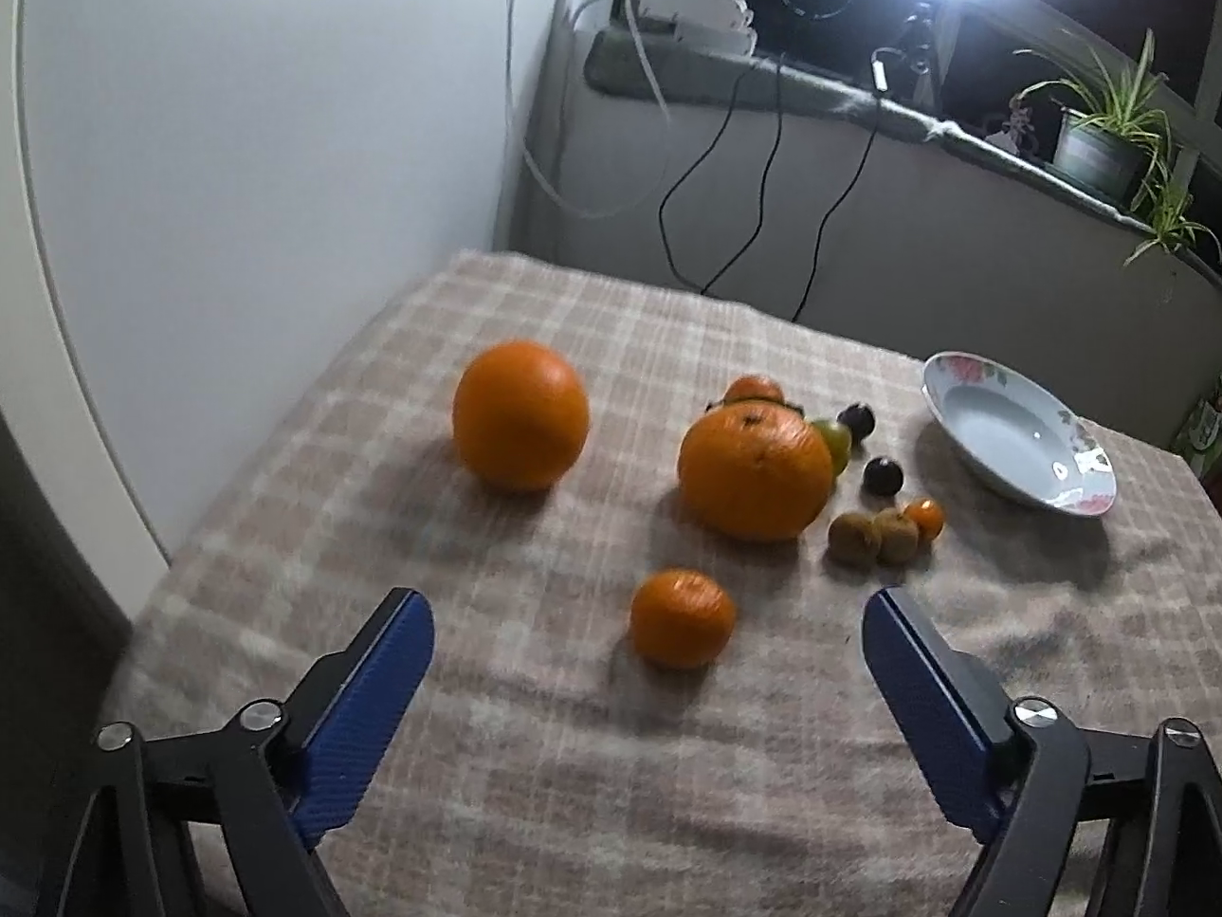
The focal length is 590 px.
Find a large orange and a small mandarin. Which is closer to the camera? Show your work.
Large orange: at (519, 413), depth ≈ 25.0 cm
Small mandarin: at (683, 617), depth ≈ 20.7 cm
Compare the depths: 20.7 < 25.0
Closer to the camera: small mandarin
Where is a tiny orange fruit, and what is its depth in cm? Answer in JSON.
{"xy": [924, 518], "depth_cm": 29.4}
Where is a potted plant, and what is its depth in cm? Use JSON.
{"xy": [1101, 148], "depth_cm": 58.4}
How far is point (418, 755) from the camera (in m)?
0.169
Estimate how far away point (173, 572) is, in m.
0.194
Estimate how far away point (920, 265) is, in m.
0.701
